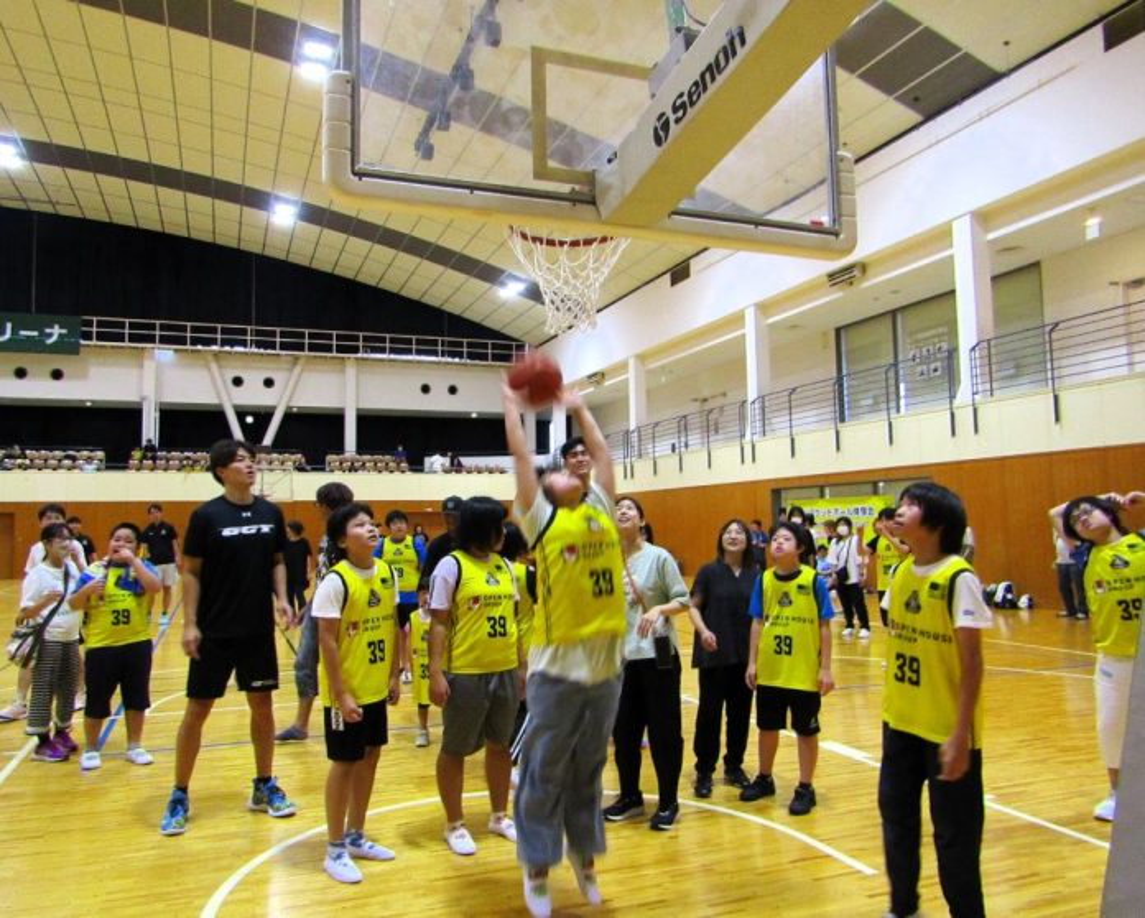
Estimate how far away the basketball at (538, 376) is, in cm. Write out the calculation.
Edges: (535, 351), (535, 408)
Physical size ≈ 20.1 cm
Apparent size = 408 - 351 = 57 px
Focal length ≈ 790 px
Depth = focal length × physical size / apparent size = 790 × 20.1 / 57 = 278.6 cm
